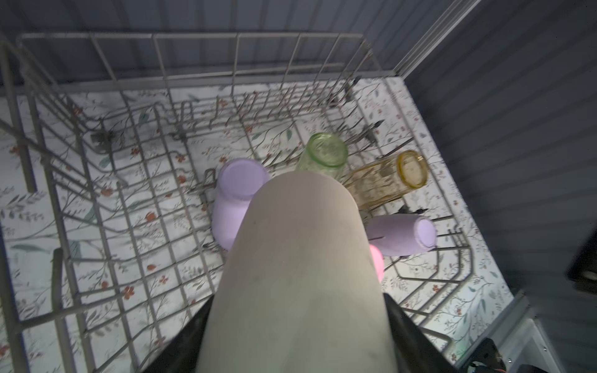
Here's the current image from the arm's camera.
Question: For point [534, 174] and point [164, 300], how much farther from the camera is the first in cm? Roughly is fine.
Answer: approx. 21 cm

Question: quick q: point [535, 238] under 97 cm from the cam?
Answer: yes

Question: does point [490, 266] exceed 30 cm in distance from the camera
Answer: yes

